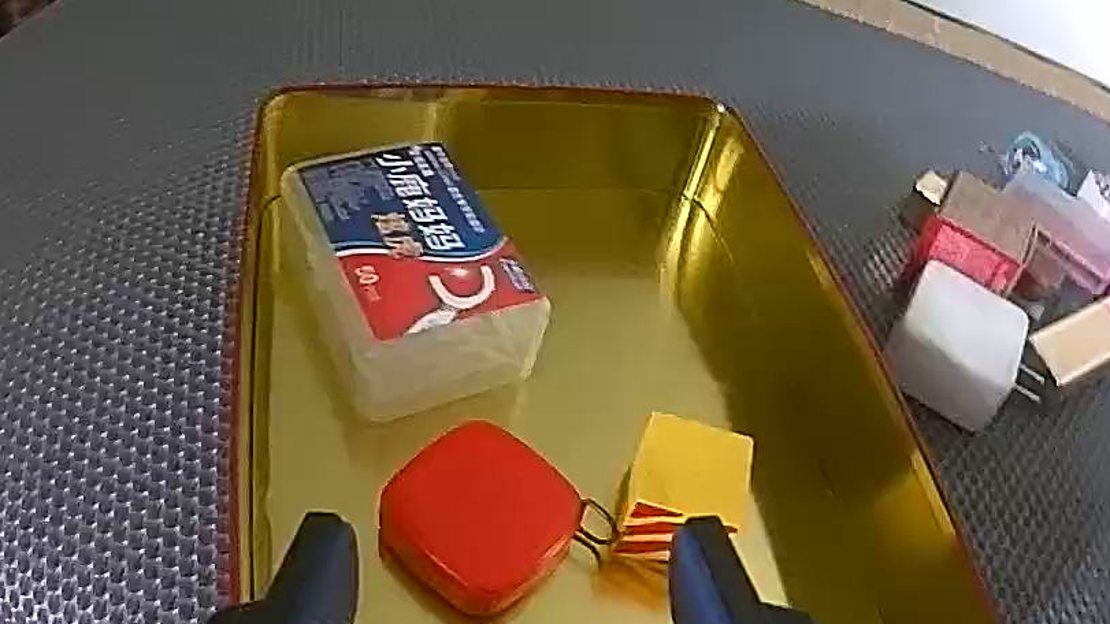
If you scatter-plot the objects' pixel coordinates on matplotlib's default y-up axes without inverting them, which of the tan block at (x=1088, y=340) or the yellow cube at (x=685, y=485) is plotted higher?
The yellow cube
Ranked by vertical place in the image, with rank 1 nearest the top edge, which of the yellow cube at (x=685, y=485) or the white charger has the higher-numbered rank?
The yellow cube
